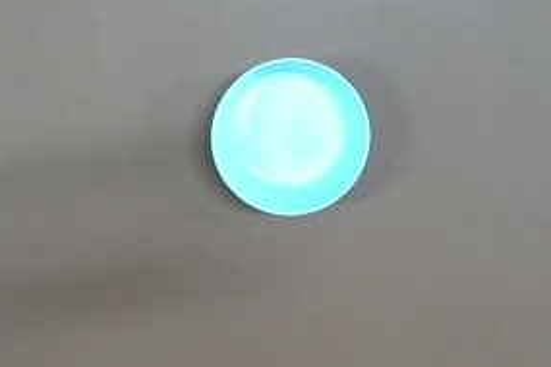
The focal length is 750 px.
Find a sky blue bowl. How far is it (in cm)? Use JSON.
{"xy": [292, 134], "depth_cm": 59.7}
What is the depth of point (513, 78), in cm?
59.2
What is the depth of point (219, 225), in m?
0.62
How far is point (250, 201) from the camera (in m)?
0.59
